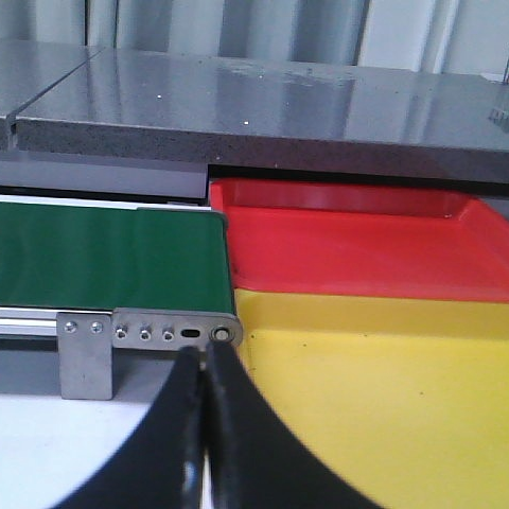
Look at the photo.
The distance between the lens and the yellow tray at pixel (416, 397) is 36 centimetres.
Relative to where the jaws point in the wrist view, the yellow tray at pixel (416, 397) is 16 centimetres down.
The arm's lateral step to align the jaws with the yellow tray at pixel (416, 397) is 14 centimetres right.
